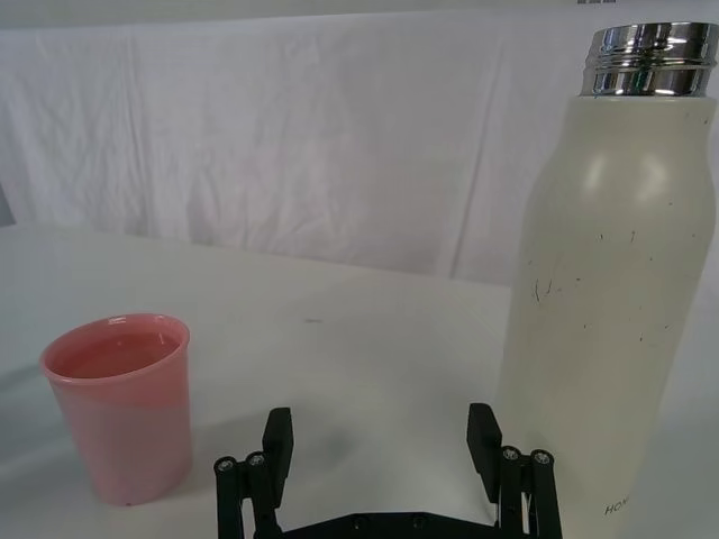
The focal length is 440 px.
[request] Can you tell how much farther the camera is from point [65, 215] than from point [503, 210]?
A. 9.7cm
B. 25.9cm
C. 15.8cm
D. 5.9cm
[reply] B. 25.9cm
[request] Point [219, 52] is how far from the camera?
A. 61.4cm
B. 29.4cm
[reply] A. 61.4cm
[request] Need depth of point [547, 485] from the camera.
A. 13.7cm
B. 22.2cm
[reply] A. 13.7cm
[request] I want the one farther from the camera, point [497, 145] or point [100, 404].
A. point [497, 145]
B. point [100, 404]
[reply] A. point [497, 145]
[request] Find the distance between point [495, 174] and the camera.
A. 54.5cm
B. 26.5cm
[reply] A. 54.5cm
